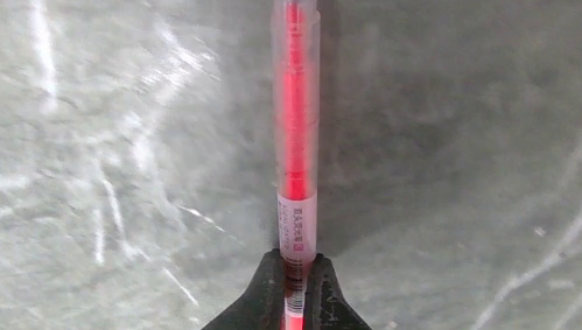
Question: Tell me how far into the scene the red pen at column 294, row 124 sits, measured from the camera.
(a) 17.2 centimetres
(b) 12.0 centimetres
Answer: b

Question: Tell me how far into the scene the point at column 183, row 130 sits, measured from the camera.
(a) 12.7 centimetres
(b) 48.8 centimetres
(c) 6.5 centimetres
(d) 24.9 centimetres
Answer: a

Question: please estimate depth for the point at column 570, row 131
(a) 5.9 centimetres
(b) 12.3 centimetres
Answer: b

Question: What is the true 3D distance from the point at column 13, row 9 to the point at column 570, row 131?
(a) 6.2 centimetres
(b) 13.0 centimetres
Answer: b

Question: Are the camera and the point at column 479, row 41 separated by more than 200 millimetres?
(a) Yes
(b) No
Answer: b

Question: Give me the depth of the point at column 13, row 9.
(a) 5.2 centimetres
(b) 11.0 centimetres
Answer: b

